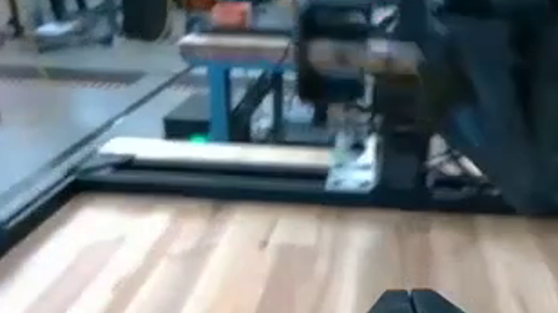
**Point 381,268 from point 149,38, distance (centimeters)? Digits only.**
524.4

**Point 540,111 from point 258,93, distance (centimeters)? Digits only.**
246.8

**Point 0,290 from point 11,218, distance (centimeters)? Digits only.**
10.6

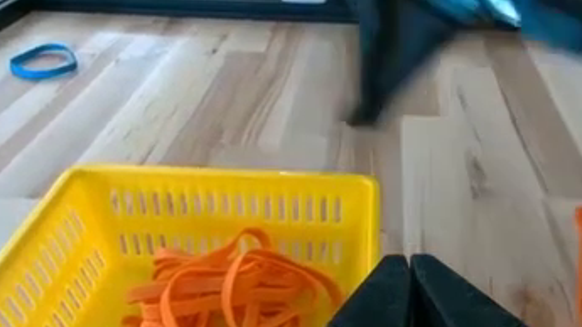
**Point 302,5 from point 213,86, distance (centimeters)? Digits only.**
18.0

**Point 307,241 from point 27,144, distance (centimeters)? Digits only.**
24.2

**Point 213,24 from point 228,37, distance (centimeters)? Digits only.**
4.4

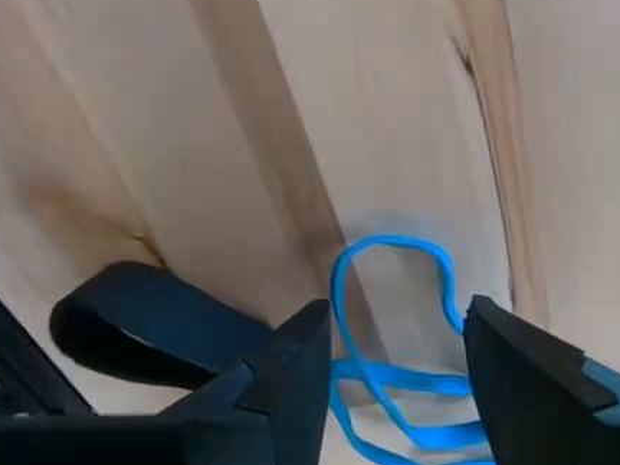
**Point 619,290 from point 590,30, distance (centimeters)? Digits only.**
6.2

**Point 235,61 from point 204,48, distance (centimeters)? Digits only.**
0.6

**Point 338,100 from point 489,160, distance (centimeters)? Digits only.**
3.3

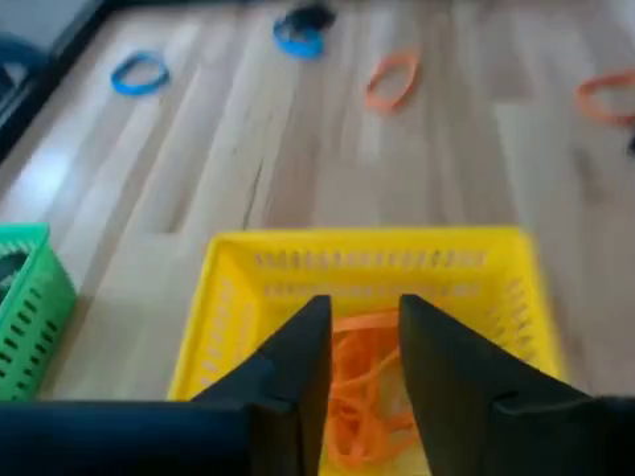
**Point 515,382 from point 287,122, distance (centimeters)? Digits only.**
32.0

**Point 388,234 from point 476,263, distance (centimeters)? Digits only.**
4.8

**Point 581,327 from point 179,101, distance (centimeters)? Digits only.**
36.0

